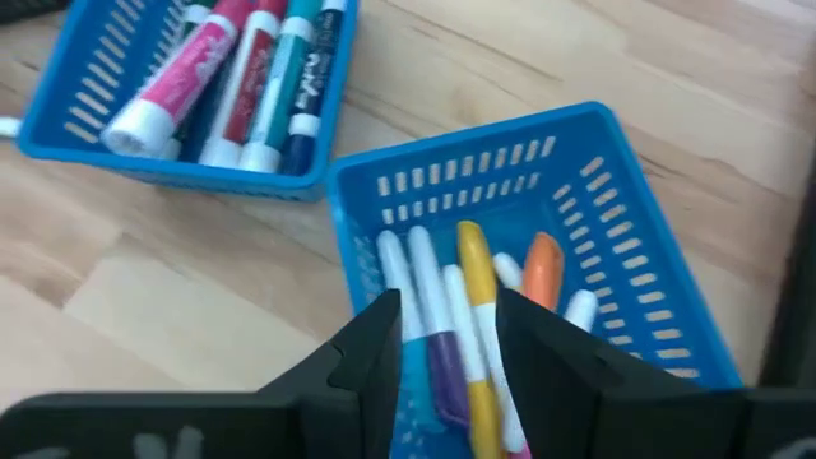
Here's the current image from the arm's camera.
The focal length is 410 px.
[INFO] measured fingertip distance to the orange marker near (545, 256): 8.2cm
